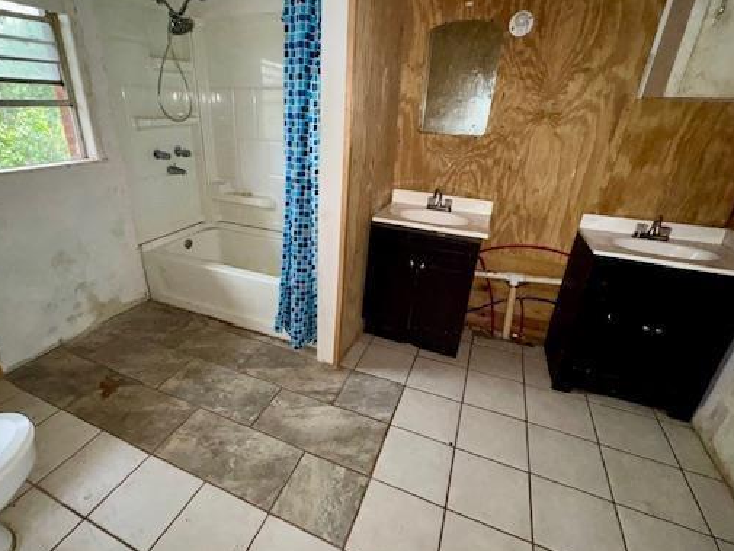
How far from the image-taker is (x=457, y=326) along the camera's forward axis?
7.38 feet

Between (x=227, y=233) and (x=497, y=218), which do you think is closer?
(x=497, y=218)

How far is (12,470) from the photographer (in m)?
1.03

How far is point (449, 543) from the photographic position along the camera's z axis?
4.51ft

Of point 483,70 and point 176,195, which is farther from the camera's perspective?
point 176,195

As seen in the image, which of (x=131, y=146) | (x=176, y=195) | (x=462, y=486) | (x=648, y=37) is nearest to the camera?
(x=462, y=486)

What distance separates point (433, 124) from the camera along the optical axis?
230 cm

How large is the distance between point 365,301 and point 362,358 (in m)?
0.37

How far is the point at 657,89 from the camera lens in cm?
191

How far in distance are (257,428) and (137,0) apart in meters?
2.73

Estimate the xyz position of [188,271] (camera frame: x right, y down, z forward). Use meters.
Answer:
(-1.27, -0.03, 2.42)

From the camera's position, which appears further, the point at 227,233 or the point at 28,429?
the point at 227,233

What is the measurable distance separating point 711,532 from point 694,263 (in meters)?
1.06

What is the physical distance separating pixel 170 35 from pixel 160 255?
61.9 inches

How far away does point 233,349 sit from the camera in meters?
2.22

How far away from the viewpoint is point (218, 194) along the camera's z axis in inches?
119

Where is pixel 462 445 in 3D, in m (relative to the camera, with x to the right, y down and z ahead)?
(0.43, 0.79, 1.77)

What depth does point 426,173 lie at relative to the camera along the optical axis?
243 centimetres

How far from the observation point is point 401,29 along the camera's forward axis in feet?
7.00

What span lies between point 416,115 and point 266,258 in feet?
5.23

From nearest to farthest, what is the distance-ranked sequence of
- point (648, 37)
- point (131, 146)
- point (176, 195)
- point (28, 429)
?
1. point (28, 429)
2. point (648, 37)
3. point (131, 146)
4. point (176, 195)

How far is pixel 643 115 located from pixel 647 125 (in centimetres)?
6

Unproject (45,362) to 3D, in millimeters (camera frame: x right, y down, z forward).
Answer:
(-1894, 512, 1937)
